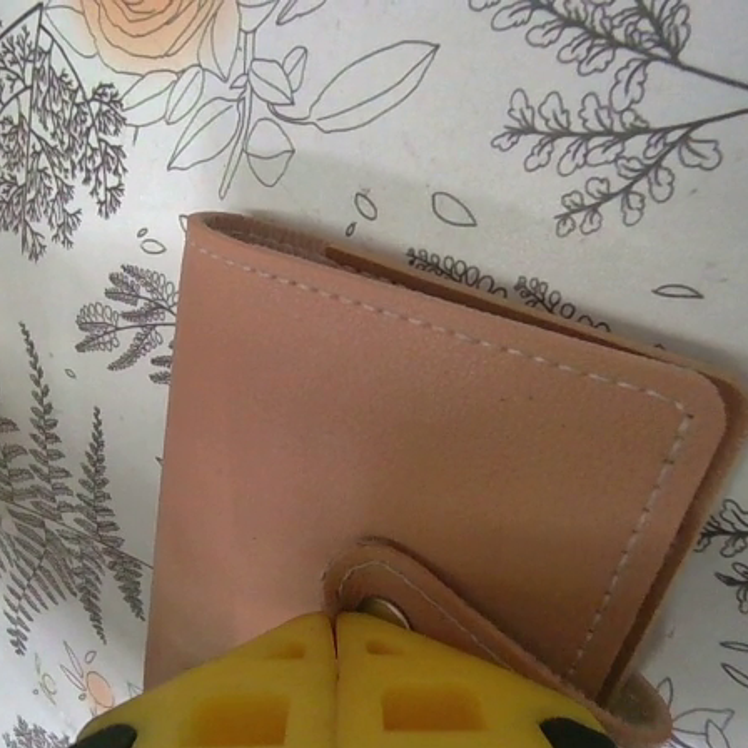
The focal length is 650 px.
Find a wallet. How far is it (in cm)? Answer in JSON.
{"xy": [441, 454], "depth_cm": 7.9}
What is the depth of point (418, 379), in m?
0.08
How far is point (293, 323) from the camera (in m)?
0.09
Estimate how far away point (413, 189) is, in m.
0.09
